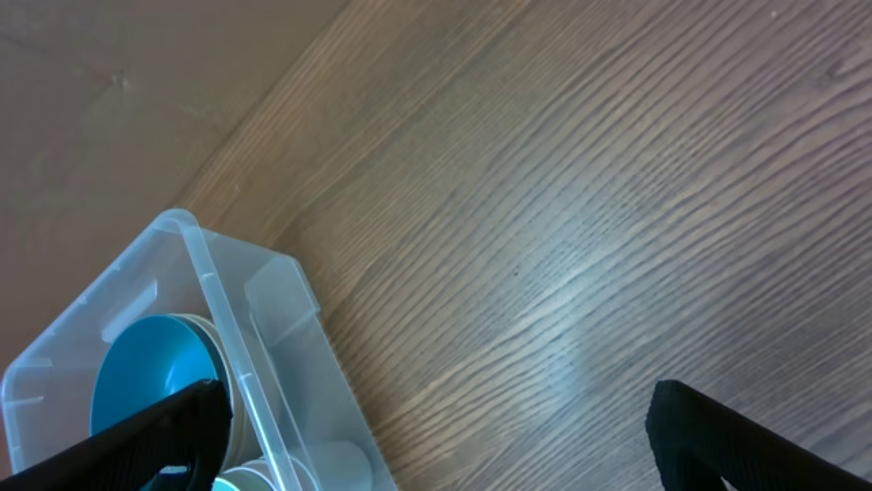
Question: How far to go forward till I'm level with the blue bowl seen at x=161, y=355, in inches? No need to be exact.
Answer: 11 inches

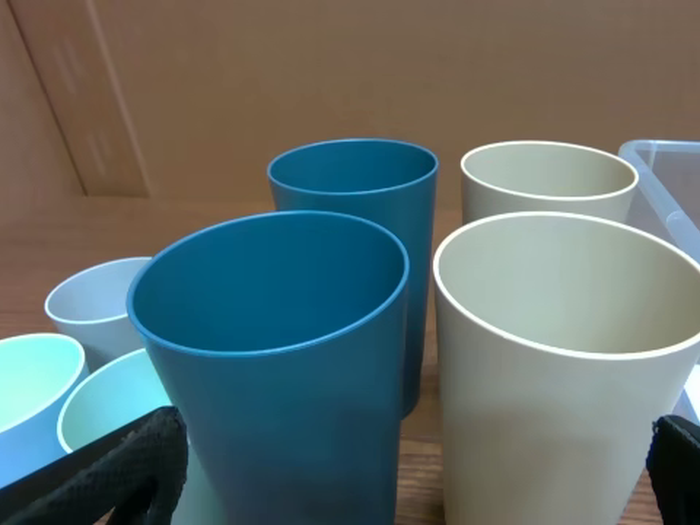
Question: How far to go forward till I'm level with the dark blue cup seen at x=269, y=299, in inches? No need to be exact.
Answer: 4 inches

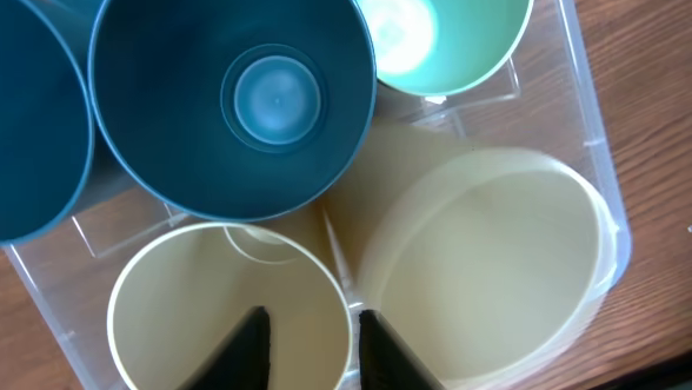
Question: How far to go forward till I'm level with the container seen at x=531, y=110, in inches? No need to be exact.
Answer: 9 inches

